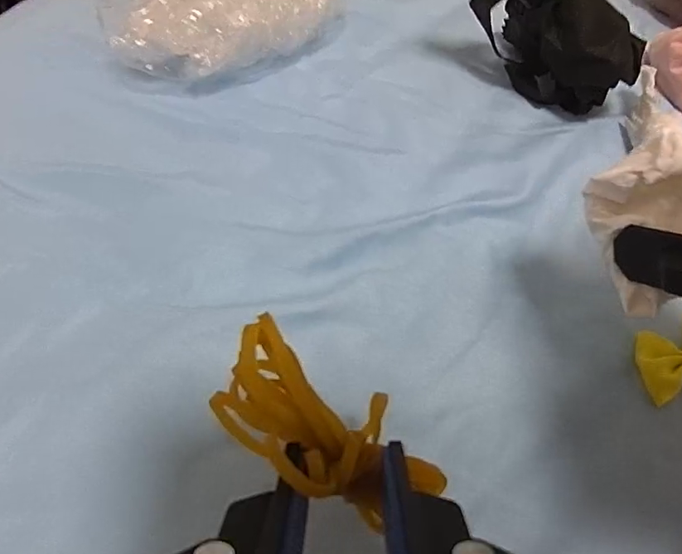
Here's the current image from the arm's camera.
Question: Which one's further back, the spot at <496, 541> or the spot at <428, 280>? Use a full sentence.
Answer: Of the spot at <496, 541> and the spot at <428, 280>, the one with the larger depth is the spot at <428, 280>.

Question: depth of the spot at <28, 128>
Measure in inches. Use a full sentence.
Answer: From the lens, the spot at <28, 128> is about 10.1 inches away.

Question: depth from camera for the spot at <104, 469>
Measure in inches. Use a full sentence.
Answer: Seen from the camera, the spot at <104, 469> lies at a depth of 6.3 inches.

Question: Which is at less depth: the spot at <631, 237> or the spot at <503, 169>? Use a full sentence.
Answer: Comparing how far the spot at <631, 237> and the spot at <503, 169> are from the camera, the nearer is the spot at <631, 237>.

